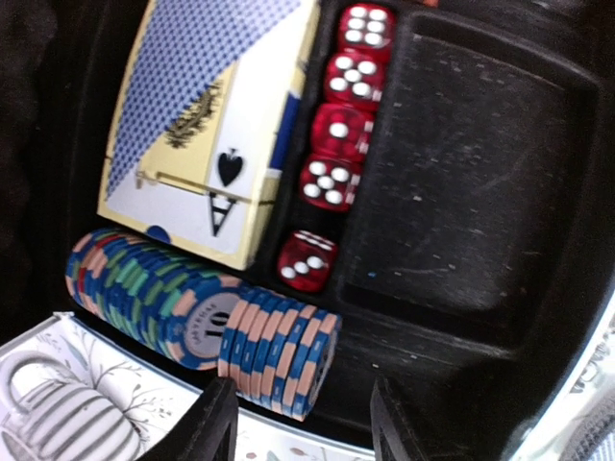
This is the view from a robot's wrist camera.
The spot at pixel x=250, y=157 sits 9.3 cm from the camera.
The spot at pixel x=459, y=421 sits 10.9 cm from the camera.
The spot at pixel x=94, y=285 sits 10.4 cm from the camera.
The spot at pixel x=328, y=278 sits 10.5 cm from the camera.
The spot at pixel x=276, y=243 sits 10.7 cm from the camera.
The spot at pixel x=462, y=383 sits 11.3 cm from the camera.
